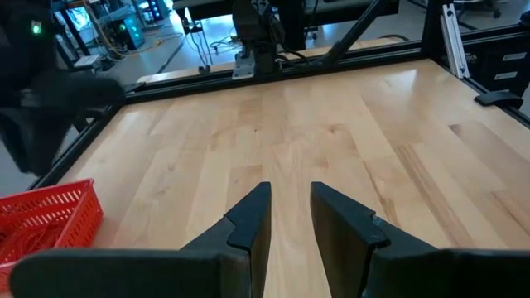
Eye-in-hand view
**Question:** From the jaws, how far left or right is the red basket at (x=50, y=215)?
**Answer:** 29.9 centimetres left

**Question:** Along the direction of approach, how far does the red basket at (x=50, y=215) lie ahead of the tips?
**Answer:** ~20.6 centimetres

